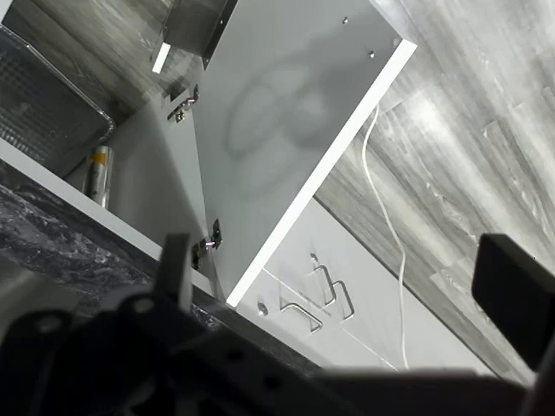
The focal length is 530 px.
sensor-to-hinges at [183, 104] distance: 4.0 feet
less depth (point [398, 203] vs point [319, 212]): point [319, 212]
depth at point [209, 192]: 3.2 feet
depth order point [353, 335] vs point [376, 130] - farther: point [376, 130]
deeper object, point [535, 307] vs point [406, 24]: point [406, 24]
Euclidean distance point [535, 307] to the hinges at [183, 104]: 3.8 feet
